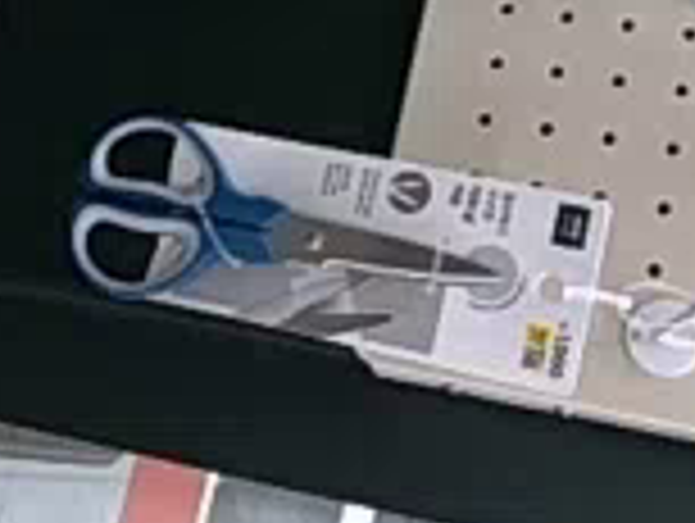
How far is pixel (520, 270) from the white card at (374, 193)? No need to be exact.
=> 6cm
